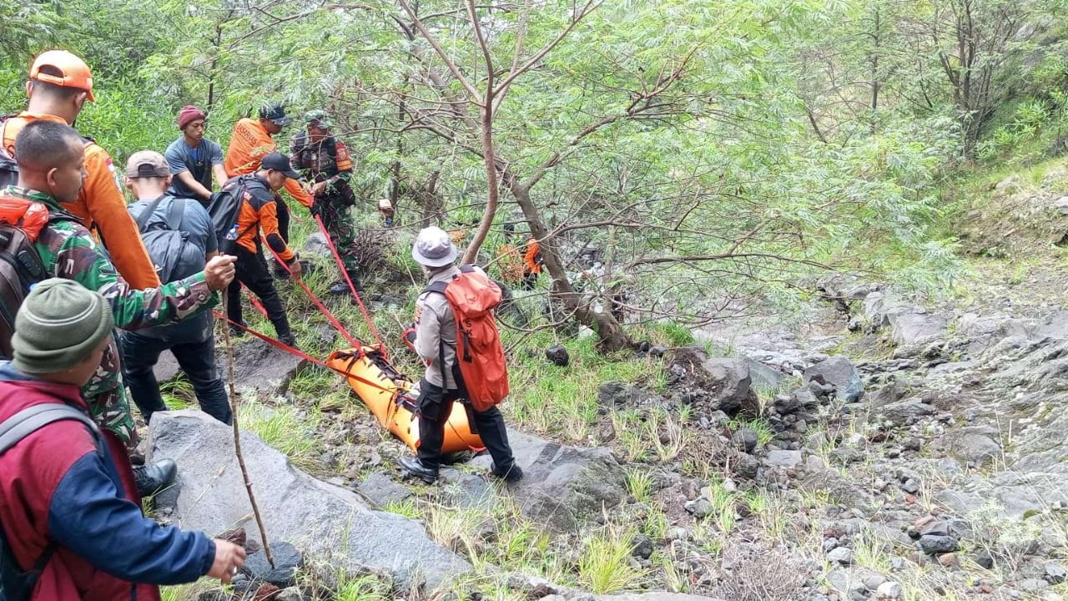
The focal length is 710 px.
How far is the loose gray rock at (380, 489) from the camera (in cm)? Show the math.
Endpoints: (369, 474), (407, 498)
True span ≈ 27.0 cm
Span in the image = √((407 - 369)² + (498 - 474)²) = 45 px
Distance = focal length · true span / span in the image = 710 · 27.0 / 45 = 426.0 cm
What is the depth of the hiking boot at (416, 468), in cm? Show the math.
Endpoints: (398, 460), (438, 477)
True span ≈ 29.1 cm
Span in the image = √((438 - 398)² + (477 - 460)²) = 43 px
Distance = focal length · true span / span in the image = 710 · 29.1 / 43 = 480.5 cm
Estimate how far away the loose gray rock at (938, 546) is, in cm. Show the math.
Endpoints: (918, 544), (958, 544)
True span ≈ 23.7 cm
Span in the image = 958 - 918 = 40 px
Distance = focal length · true span / span in the image = 710 · 23.7 / 40 = 420.7 cm
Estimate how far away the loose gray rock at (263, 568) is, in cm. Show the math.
Endpoints: (244, 564), (303, 564)
True span ≈ 23.6 cm
Span in the image = 303 - 244 = 59 px
Distance = focal length · true span / span in the image = 710 · 23.6 / 59 = 284.0 cm
